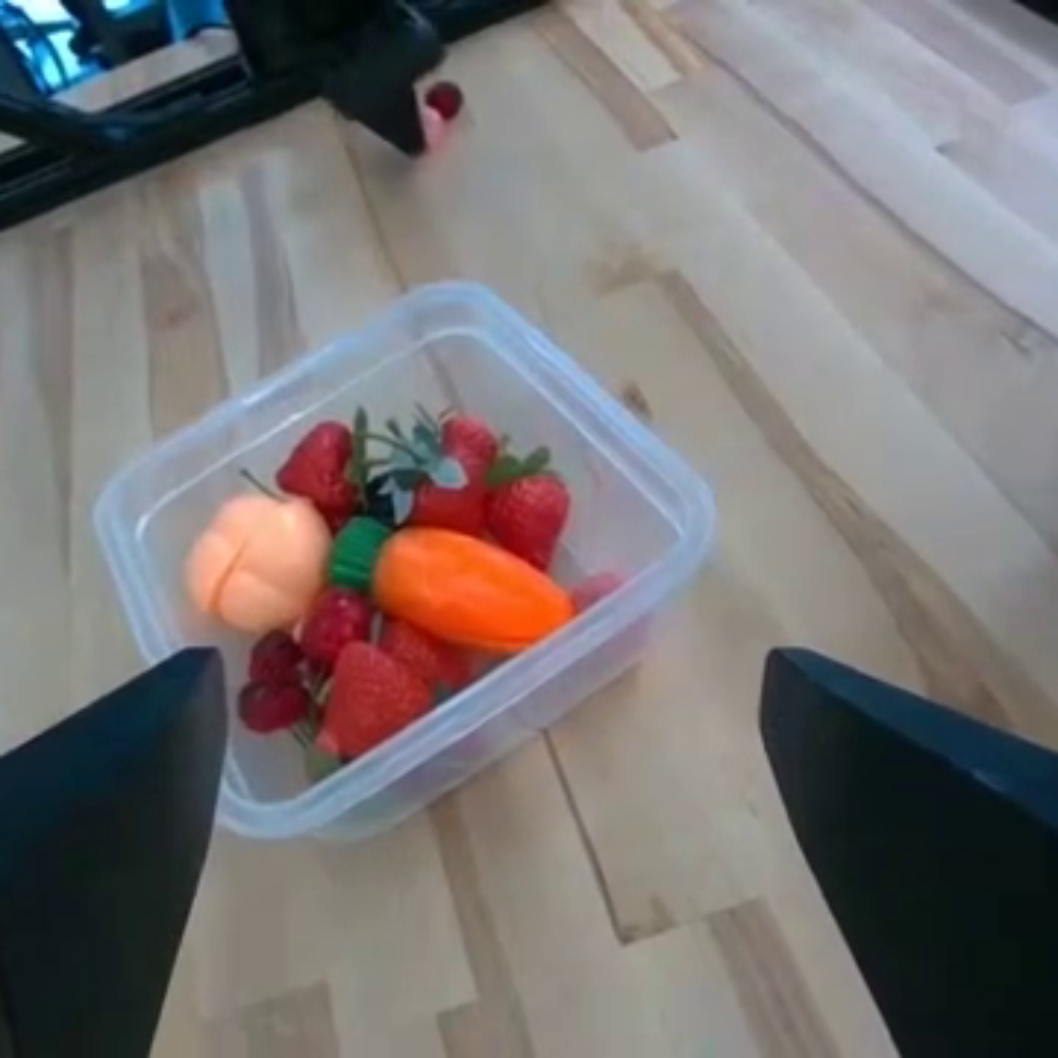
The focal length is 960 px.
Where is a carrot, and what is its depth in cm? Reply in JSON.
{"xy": [445, 583], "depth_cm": 32.0}
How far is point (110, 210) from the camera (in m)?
0.63
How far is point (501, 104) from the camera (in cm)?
56.9
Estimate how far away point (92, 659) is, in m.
0.39
